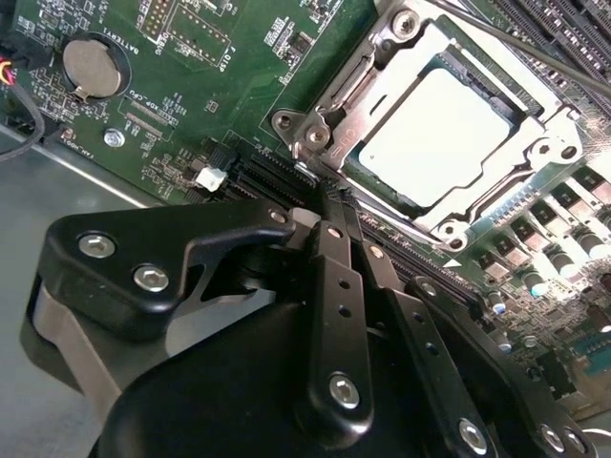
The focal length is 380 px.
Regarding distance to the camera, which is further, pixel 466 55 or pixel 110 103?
pixel 110 103

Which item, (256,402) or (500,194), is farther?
(500,194)

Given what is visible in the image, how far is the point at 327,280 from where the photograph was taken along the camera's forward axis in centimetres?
9.1

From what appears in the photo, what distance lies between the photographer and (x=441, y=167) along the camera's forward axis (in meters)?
0.142

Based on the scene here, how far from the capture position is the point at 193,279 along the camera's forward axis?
0.306 feet

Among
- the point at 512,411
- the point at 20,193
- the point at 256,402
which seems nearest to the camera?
the point at 256,402

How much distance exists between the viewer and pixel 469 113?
5.11 inches

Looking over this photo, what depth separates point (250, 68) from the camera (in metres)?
0.134

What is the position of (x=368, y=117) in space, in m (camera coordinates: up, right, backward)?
(0.039, 0.023, -0.134)

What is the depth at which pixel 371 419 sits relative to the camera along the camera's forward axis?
2.40 inches

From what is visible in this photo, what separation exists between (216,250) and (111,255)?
2.6cm

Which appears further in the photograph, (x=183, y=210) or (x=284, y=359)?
(x=183, y=210)

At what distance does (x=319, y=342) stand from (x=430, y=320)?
3.8 cm

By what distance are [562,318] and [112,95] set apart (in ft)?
0.766

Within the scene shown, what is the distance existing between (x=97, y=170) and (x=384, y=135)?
11.9 cm

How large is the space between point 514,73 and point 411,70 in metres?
0.036

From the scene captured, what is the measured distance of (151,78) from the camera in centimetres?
13.8

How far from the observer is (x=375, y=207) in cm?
16.2

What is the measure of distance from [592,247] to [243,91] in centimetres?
15.7

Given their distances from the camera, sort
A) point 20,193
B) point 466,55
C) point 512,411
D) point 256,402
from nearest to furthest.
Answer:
point 256,402 < point 512,411 < point 466,55 < point 20,193

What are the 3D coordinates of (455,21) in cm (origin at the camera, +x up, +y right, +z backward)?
(6.6, 4.8, -11.9)

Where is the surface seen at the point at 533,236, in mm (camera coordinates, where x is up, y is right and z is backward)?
(-4, 97, -159)

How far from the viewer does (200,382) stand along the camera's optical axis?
6.1 centimetres
